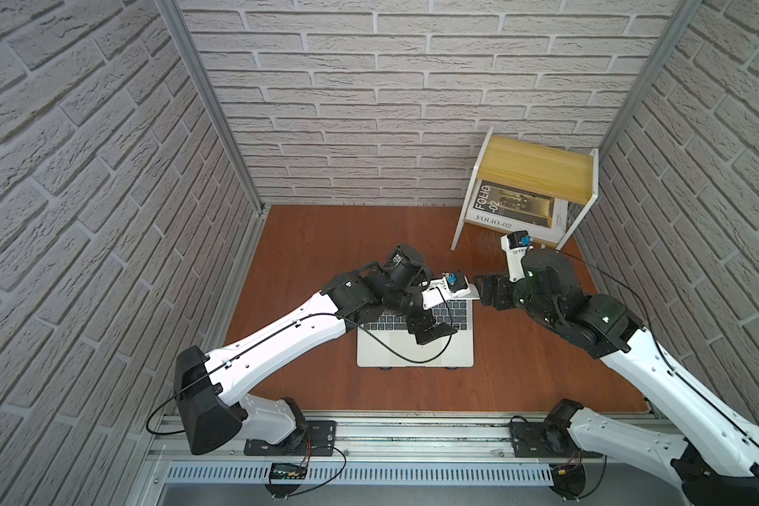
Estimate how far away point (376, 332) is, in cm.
86.0
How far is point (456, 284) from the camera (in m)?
0.576
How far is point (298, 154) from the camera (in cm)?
109.5
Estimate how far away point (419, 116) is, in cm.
98.7
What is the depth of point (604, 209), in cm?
108.0
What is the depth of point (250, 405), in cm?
51.9
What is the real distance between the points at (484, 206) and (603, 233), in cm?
44.9
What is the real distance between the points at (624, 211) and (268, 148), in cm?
112.6
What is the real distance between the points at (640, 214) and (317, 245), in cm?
97.3
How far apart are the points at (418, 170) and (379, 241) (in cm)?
28.2
